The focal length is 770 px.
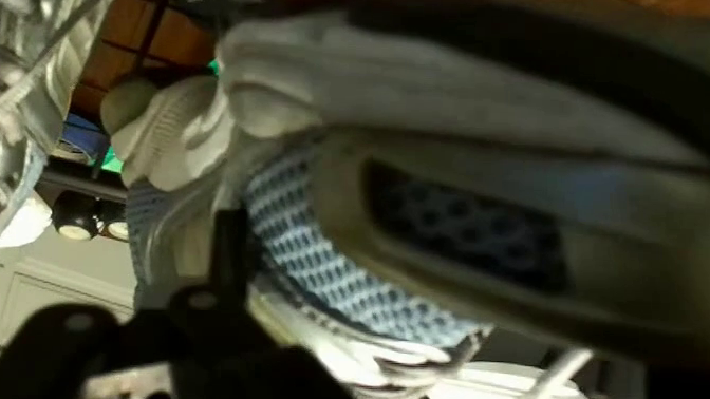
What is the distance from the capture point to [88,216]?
94.6 cm

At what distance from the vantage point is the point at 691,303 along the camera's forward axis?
105 millimetres

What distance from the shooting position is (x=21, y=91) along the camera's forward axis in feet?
0.54

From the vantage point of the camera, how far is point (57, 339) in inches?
4.17

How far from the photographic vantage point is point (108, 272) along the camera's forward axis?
2.00 meters

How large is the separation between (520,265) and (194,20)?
0.60 m

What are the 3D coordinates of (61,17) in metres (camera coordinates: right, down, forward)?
(-0.070, -0.043, 0.176)

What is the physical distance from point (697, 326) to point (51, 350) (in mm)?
85

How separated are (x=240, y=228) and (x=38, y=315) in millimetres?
47

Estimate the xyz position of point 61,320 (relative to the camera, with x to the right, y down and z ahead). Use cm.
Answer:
(-4.3, 1.8, 11.0)

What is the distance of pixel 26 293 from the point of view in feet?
6.19

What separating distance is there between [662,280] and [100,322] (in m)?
0.08

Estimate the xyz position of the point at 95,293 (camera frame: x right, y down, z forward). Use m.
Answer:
(-0.683, 0.251, 1.981)

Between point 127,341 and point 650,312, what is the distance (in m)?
0.07

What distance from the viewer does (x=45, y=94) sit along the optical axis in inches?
7.38

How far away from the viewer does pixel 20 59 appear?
6.71 inches

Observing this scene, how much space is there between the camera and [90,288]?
1.98 meters
